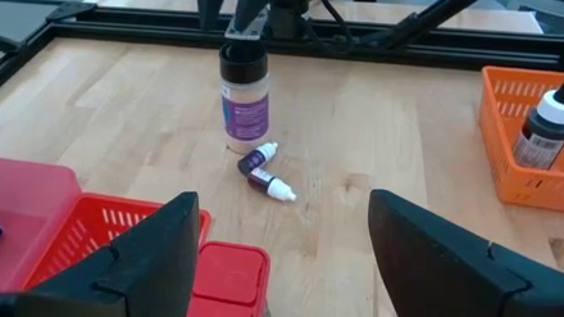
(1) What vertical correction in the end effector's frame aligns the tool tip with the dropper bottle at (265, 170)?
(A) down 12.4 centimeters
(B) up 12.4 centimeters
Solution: A
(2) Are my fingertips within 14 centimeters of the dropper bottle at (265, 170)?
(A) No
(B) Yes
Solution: A
